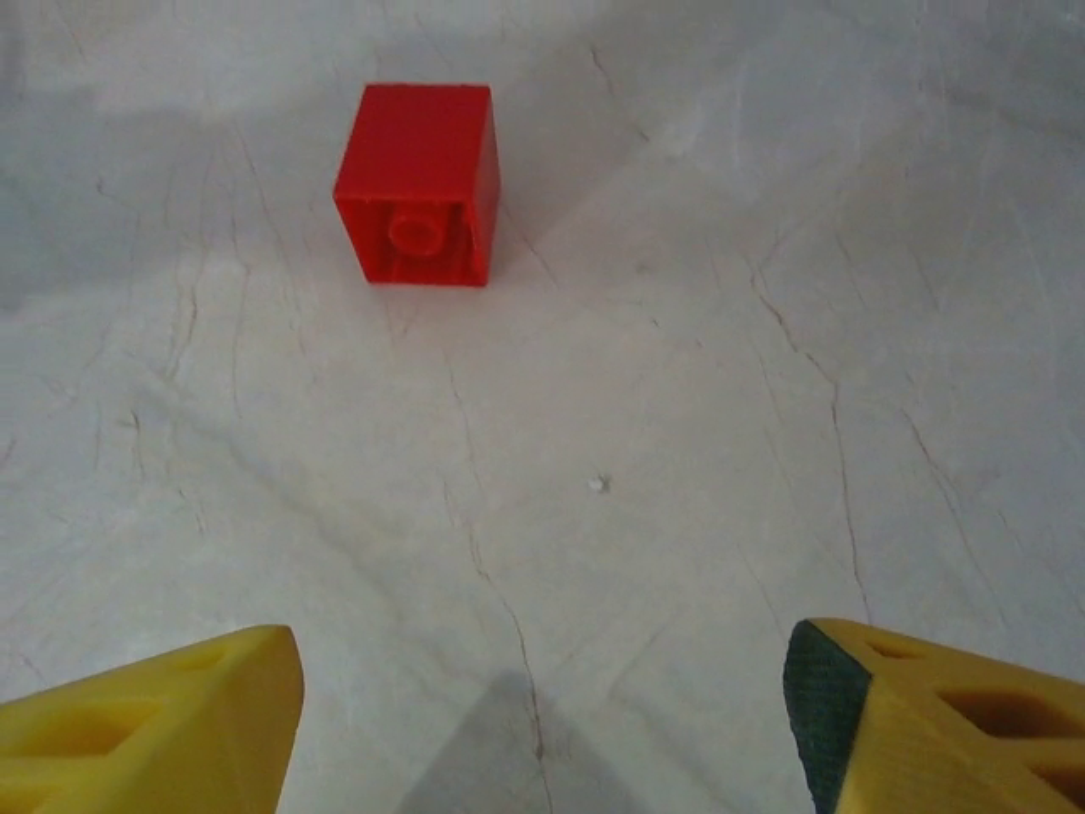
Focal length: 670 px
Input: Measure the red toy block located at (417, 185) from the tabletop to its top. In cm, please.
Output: 3.1 centimeters
